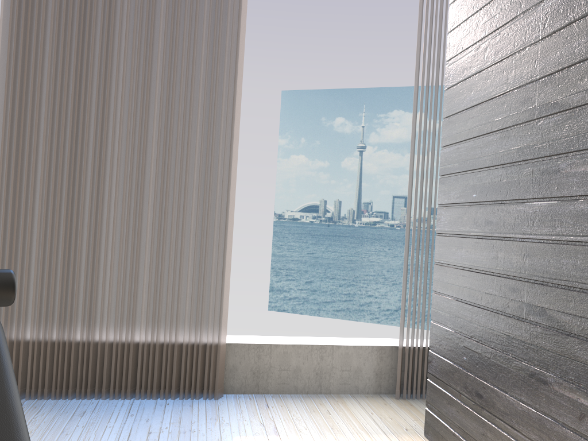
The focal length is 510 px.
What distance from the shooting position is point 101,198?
2418 millimetres

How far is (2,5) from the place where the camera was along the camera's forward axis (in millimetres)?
2338

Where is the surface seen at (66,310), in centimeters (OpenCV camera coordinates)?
(-107, 42, 241)

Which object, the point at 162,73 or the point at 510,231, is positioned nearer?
the point at 510,231

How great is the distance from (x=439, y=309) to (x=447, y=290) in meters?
0.11

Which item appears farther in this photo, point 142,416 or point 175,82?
point 175,82

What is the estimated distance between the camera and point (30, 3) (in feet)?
7.74

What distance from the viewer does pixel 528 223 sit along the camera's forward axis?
1609 mm

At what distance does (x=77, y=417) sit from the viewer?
2.19m

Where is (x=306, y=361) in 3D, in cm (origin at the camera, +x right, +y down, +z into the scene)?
(7, 74, 268)

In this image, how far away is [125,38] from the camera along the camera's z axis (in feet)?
8.00

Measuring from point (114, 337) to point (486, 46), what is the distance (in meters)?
2.06

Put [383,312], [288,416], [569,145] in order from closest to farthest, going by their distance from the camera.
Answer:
1. [569,145]
2. [288,416]
3. [383,312]

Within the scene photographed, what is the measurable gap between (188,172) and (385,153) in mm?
29987

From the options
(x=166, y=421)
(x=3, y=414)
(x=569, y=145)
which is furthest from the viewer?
(x=166, y=421)

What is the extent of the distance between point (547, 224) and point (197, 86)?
68.1 inches

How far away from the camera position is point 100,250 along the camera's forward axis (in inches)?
95.6

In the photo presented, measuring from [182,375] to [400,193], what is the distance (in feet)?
97.3

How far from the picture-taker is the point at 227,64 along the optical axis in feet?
8.31

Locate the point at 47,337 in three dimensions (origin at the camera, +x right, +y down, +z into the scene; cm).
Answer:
(-115, 55, 238)

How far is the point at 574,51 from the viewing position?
4.77 ft

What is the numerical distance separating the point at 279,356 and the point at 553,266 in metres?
1.55

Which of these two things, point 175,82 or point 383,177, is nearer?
point 175,82
